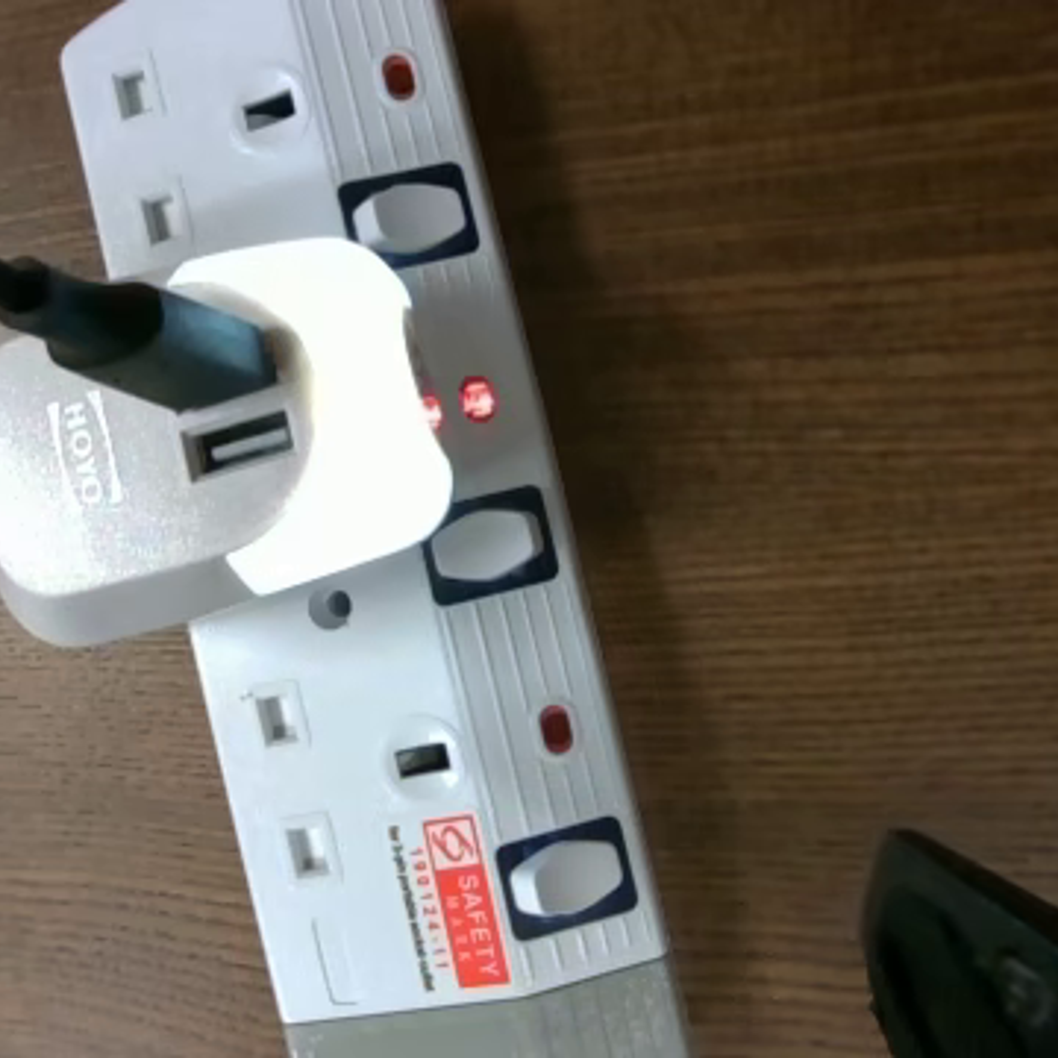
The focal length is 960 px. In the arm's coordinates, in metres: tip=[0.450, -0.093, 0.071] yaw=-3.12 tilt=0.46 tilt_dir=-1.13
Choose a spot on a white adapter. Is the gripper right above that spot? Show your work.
White adapter: at (198, 442)
Spot straight below the gripper: (481, 744)
Error right in the picture ≈ -0.033 m
Error up in the picture ≈ 0.046 m
Picture right, in the arm's axes = (cos(yaw), sin(yaw)) = (cos(-3.12), sin(-3.12)) = (-1.000, -0.022)
Picture up, in the arm's axes = (-sin(yaw), cos(yaw)) = (0.022, -1.000)
Move = error right × picture right + error up × picture up = -0.033 × (-1.000, -0.022) + 0.046 × (0.022, -1.000) = (0.034, -0.045) m
New position = tip + move = (0.450, -0.093) + (0.034, -0.045) = (0.484, -0.138) m
Length of the move = √(0.034² + (-0.045)²) = 0.056 m
Lined up (within 0.02 m)? 0.056 ≥ 0.02, so no
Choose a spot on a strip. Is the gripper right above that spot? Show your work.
Strip: at (357, 733)
Spot straight below the gripper: (481, 744)
Error right in the picture ≈ -0.020 m
Error up in the picture ≈ 0.001 m
Picture right, in the arm's axes = (cos(yaw), sin(yaw)) = (cos(-3.12), sin(-3.12)) = (-1.000, -0.022)
Picture up, in the arm's axes = (-sin(yaw), cos(yaw)) = (0.022, -1.000)
Move = error right × picture right + error up × picture up = -0.020 × (-1.000, -0.022) + 0.001 × (0.022, -1.000) = (0.020, -0.001) m
New position = tip + move = (0.450, -0.093) + (0.020, -0.001) = (0.470, -0.094) m
Length of the move = √(0.020² + (-0.001)²) = 0.02002 m
Lined up (within 0.02 m)? 0.02002 ≥ 0.02, so no
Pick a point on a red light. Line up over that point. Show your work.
Red light: at (480, 398)
Spot straight below the gripper: (481, 744)
Error right in the picture ≈ -0.001 m
Error up in the picture ≈ 0.055 m
Picture right, in the arm's axes = (cos(yaw), sin(yaw)) = (cos(-3.12), sin(-3.12)) = (-1.000, -0.022)
Picture up, in the arm's axes = (-sin(yaw), cos(yaw)) = (0.022, -1.000)
Move = error right × picture right + error up × picture up = -0.001 × (-1.000, -0.022) + 0.055 × (0.022, -1.000) = (0.002, -0.055) m
New position = tip + move = (0.450, -0.093) + (0.002, -0.055) = (0.452, -0.148) m
Length of the move = √(0.002² + (-0.055)²) = 0.055 m
Lined up already (within 0.02 m)? 0.055 ≥ 0.02, so no
